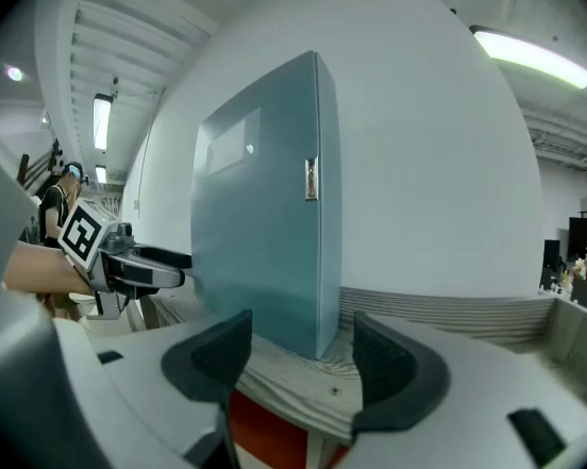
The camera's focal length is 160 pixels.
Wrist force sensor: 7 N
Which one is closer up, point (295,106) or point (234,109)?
Point (295,106)

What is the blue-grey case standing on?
The blue-grey case is standing on a pale surface with a wood-grain look.

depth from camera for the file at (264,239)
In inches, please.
~5.7 inches

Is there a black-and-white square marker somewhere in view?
Yes, on the left.

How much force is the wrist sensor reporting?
The wrist sensor is reporting 7 N.

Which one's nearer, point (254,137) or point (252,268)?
Point (254,137)

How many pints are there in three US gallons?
There are 24 US pints in three US gallons.

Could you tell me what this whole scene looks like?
A flat blue-grey case with a snap fastener stands upright on a pale wood-look surface, in front of a plain white wall. Dark gripper fingers reach in from the bottom, and another gripper-like device is on the left with a person behind it. Long bright lights hang from the ceiling.

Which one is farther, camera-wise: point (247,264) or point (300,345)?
Point (247,264)

